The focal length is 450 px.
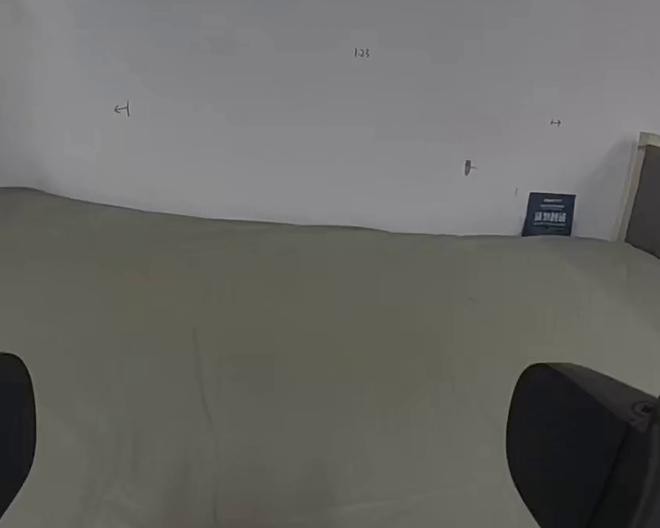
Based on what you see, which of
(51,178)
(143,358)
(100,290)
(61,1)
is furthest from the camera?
(51,178)

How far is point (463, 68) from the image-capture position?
1084 millimetres

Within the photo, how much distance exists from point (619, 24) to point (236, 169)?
1.233 m

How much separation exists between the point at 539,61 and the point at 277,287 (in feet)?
3.092

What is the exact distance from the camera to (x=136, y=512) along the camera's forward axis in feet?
1.245

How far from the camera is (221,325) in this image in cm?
70.2

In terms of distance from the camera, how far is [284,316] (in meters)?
0.757

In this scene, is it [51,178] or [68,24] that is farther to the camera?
[51,178]

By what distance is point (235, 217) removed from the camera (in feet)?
4.015

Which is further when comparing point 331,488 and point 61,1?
point 61,1

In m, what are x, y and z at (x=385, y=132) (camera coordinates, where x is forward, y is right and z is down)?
(1.145, 0.153, -0.344)

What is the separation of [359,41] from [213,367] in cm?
86.5

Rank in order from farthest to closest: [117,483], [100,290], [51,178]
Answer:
[51,178] → [100,290] → [117,483]

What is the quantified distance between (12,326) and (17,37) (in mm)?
929

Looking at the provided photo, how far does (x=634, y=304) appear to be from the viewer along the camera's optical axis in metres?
0.862

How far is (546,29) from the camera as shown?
1047 millimetres

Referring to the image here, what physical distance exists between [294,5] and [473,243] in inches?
30.68

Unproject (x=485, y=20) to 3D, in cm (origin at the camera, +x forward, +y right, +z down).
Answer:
(102.9, 43.6, -62.4)

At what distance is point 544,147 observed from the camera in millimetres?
1195

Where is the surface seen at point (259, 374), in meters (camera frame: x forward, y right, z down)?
(0.611, -0.093, 0.156)

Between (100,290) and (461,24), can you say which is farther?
(461,24)

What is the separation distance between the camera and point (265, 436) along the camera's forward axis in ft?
1.672

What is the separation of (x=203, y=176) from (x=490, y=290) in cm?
78.2
